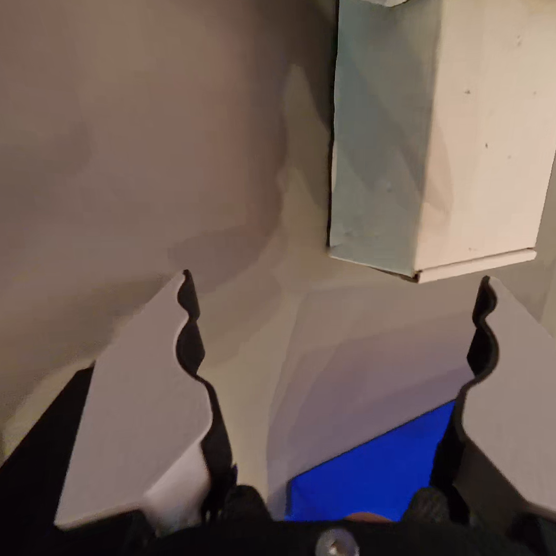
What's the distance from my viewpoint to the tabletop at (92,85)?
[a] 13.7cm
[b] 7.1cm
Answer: [a]
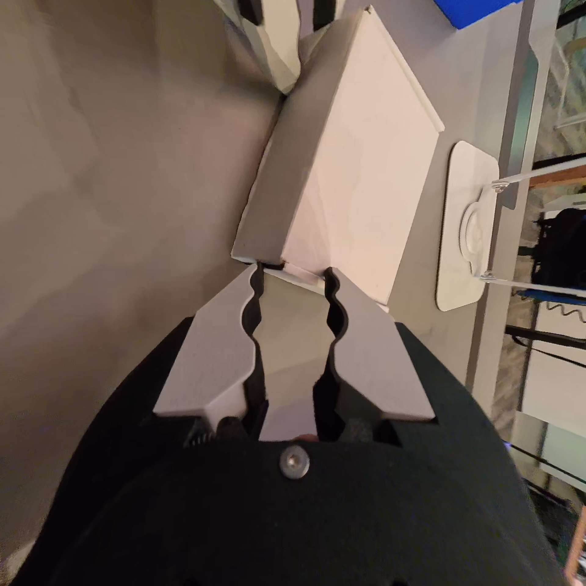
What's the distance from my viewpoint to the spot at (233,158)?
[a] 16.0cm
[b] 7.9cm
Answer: [a]
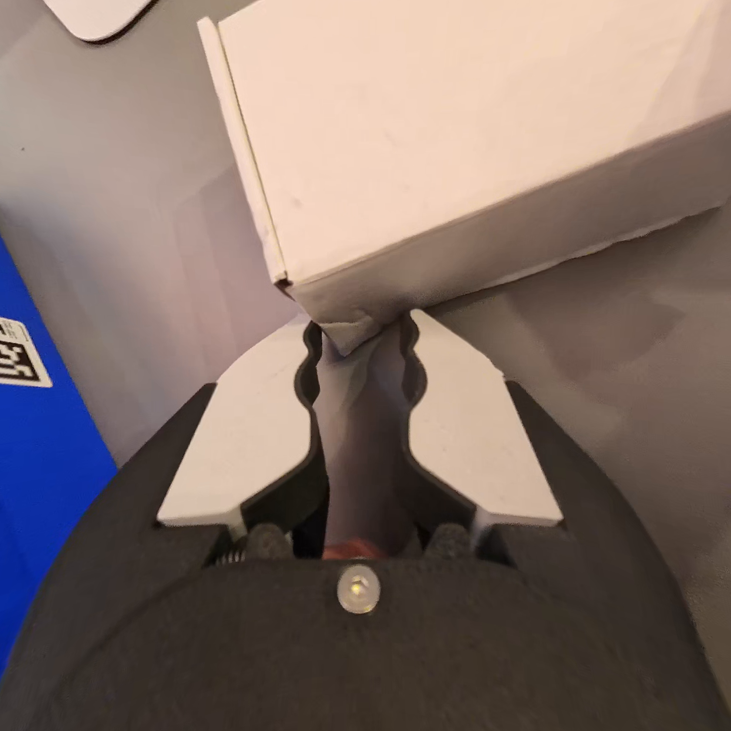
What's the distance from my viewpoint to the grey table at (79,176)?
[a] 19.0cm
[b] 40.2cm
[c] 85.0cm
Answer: [a]
